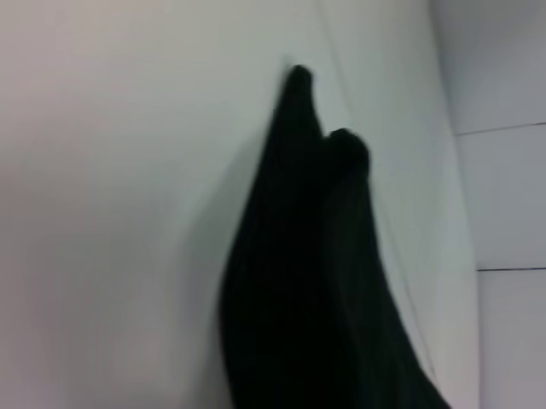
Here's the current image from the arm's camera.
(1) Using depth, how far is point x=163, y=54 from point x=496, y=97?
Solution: 888 millimeters.
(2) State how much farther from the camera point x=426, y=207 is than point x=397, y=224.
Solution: 152 millimeters.
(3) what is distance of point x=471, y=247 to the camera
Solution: 1129 millimeters.
